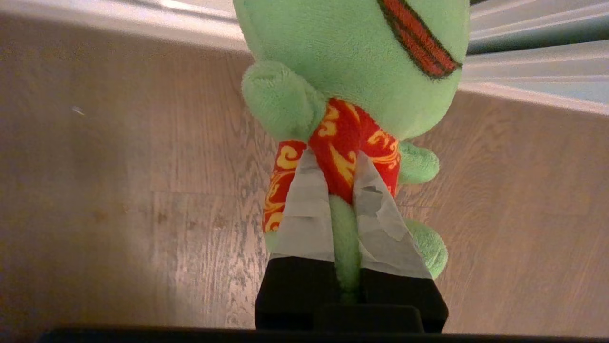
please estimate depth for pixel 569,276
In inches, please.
Roughly 31.0 in
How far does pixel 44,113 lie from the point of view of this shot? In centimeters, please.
Roughly 43.0 cm
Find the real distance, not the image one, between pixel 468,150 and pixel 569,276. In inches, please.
Roughly 19.8 in
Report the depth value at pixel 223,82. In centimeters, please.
Roughly 47.3 cm
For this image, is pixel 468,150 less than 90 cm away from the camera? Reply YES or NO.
YES
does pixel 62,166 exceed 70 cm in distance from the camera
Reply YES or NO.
NO
